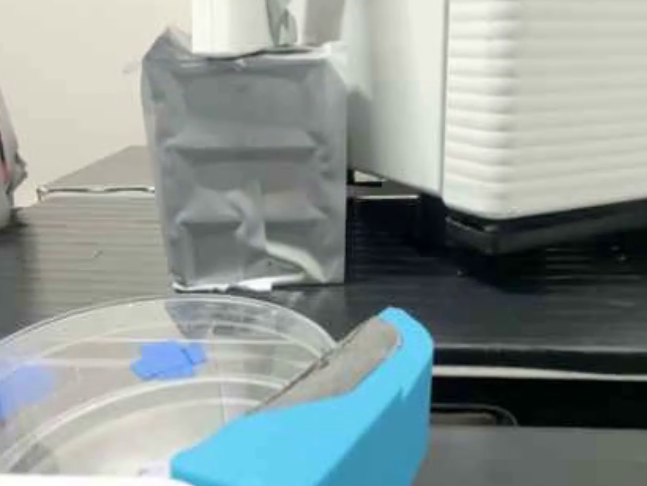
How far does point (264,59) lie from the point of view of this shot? 320 millimeters
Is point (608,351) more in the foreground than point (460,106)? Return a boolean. True
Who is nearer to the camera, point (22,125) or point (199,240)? Point (199,240)
